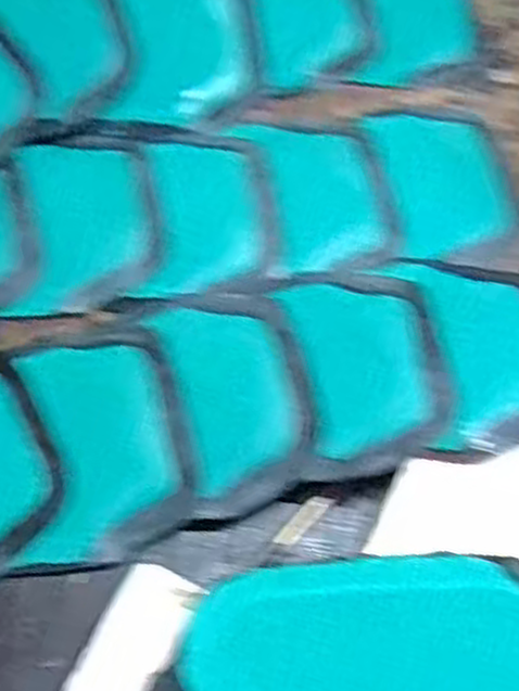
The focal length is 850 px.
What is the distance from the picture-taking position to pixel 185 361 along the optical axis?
0.38m

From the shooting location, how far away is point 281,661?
298 millimetres

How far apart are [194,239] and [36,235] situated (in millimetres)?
78

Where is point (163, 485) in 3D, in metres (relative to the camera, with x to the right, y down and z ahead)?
(-0.040, 0.059, 0.352)

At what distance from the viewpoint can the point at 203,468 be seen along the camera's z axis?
35.5 cm

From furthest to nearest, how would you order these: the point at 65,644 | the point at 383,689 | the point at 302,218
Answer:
1. the point at 302,218
2. the point at 65,644
3. the point at 383,689

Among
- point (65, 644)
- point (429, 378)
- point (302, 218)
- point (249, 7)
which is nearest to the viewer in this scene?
point (65, 644)

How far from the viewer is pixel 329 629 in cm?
30.6

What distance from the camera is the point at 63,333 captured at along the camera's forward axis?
1.305 feet

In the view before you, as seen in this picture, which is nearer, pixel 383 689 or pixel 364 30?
pixel 383 689

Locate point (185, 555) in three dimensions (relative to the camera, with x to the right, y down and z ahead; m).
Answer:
(-0.031, 0.088, 0.350)

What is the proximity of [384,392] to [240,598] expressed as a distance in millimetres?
112

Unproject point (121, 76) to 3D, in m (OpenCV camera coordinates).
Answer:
(-0.072, -0.139, 0.453)

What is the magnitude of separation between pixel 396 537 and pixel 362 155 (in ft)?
0.69

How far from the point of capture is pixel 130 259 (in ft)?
1.37

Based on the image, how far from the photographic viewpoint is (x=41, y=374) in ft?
1.25

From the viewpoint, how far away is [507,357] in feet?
1.23

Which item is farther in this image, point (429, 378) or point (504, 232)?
point (504, 232)

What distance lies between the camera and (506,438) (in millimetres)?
356

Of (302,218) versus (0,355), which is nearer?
(0,355)

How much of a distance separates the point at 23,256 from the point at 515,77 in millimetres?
290

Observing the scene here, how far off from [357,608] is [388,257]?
18.4 cm

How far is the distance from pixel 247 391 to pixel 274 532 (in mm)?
63
